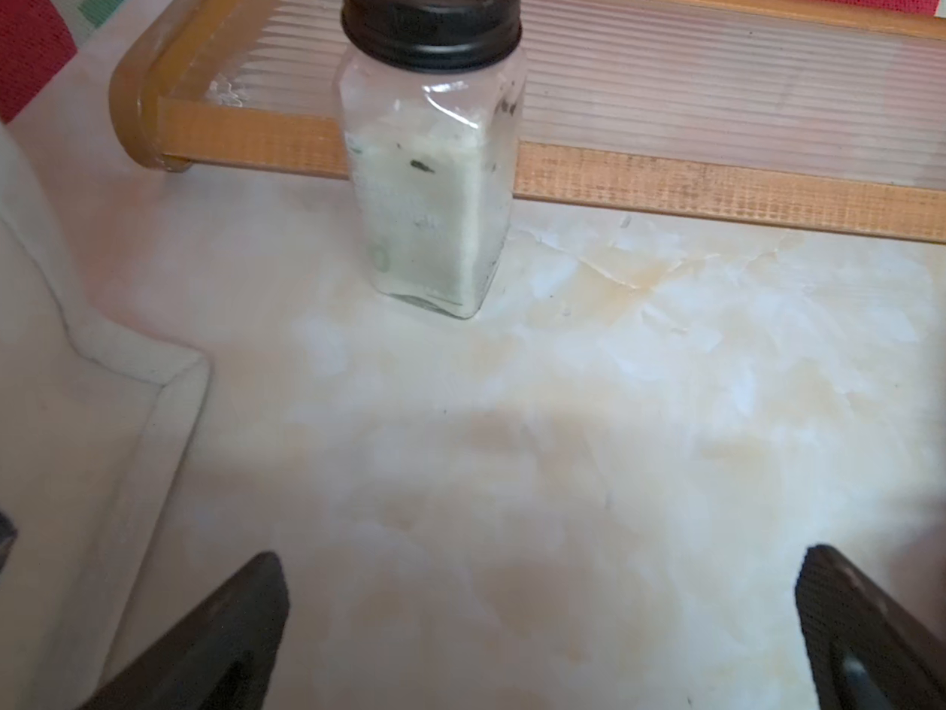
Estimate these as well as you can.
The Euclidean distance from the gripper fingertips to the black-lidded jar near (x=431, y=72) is 10.0 centimetres.
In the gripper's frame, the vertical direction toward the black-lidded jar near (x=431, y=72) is up.
